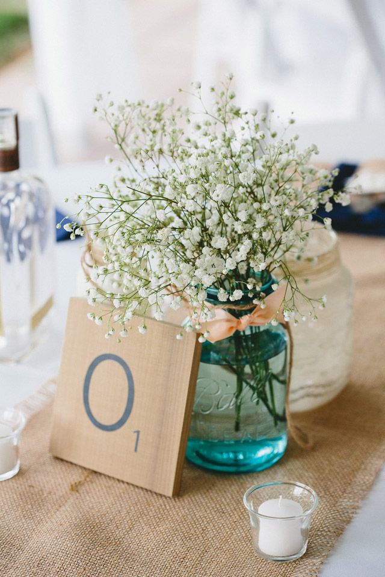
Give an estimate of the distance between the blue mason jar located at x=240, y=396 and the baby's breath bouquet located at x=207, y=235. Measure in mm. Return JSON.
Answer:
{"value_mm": 157}
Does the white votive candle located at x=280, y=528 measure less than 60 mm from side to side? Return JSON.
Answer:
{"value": true}
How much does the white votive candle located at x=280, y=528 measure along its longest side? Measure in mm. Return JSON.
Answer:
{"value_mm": 49}
